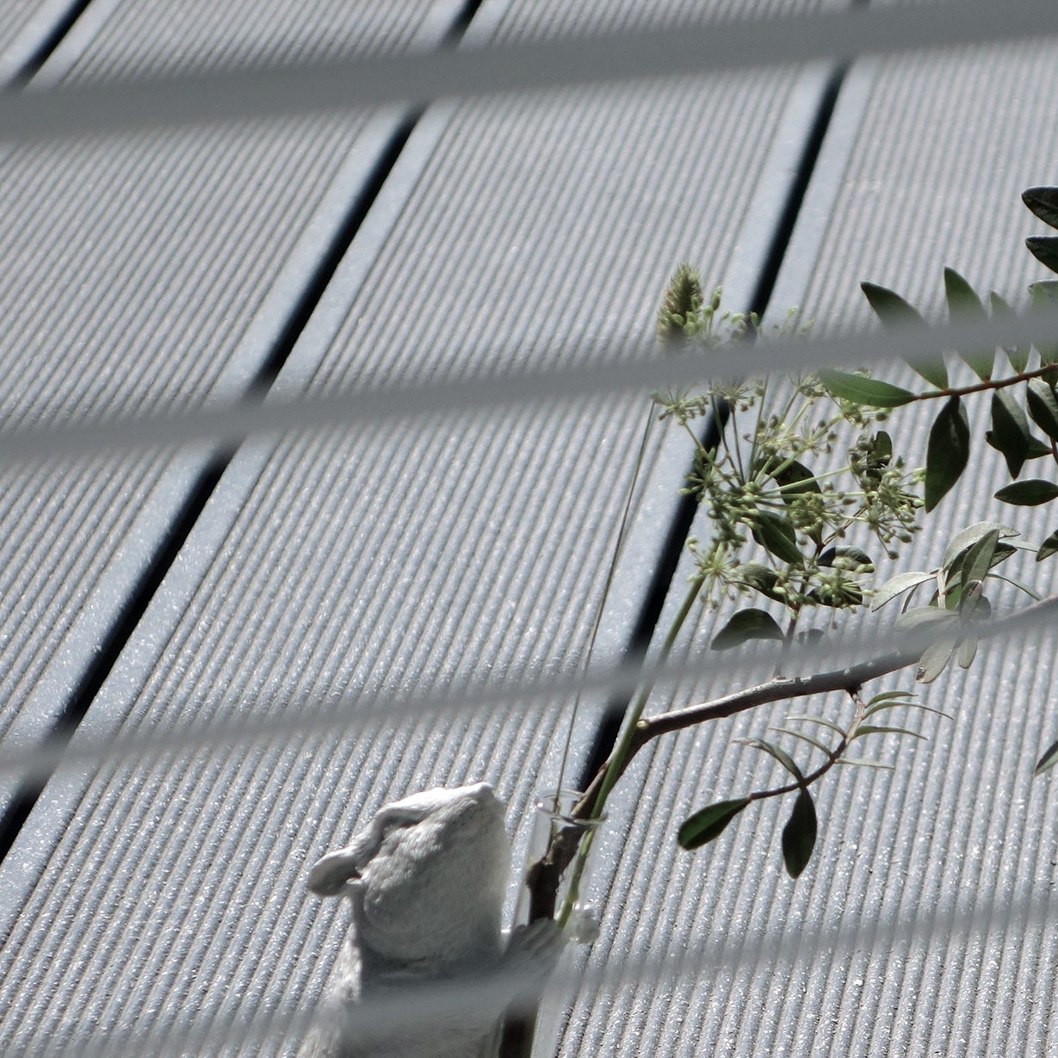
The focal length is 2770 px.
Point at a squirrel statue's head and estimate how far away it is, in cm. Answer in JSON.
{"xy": [425, 877], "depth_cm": 56.0}
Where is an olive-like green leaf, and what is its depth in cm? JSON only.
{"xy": [945, 451], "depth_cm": 55.1}
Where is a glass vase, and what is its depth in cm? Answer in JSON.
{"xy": [577, 921], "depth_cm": 57.2}
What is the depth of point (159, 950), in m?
0.715
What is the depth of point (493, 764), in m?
0.759
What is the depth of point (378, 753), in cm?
77.0
